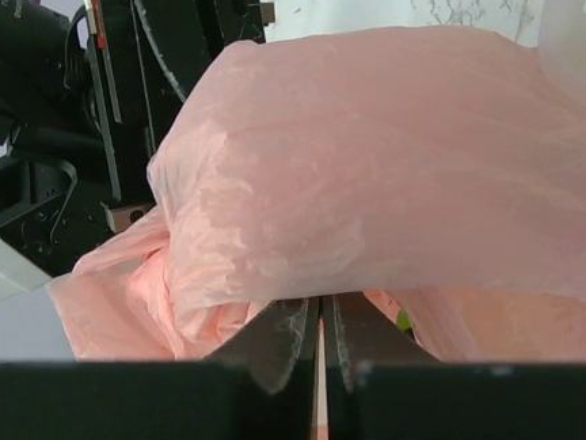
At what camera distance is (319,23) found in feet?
1.845

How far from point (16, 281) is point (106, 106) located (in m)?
0.159

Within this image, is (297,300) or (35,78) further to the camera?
(35,78)

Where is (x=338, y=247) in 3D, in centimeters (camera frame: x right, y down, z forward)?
(0.9, 0.5, 10.6)

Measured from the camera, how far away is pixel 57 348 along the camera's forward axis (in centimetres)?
86.9

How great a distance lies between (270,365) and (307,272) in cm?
3.2

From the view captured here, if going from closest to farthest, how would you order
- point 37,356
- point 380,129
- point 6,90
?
point 380,129, point 6,90, point 37,356

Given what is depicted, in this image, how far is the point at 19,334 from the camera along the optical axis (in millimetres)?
833

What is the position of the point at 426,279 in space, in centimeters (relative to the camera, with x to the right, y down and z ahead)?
(2.9, 1.2, 11.2)

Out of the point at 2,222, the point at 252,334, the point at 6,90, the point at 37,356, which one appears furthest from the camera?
the point at 37,356

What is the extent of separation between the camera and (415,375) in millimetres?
34

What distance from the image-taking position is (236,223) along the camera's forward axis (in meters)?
0.110

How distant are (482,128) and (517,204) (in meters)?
0.022

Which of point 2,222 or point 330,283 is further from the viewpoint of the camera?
point 2,222

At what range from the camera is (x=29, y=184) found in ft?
0.992

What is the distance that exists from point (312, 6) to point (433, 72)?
1.577ft

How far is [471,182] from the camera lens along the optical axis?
122 millimetres

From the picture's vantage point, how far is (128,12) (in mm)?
196

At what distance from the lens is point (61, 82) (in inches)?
10.57

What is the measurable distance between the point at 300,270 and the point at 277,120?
0.117 feet

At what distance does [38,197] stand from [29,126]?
0.045 meters

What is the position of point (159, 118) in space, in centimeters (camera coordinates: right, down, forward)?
(-5.1, -3.9, 20.8)
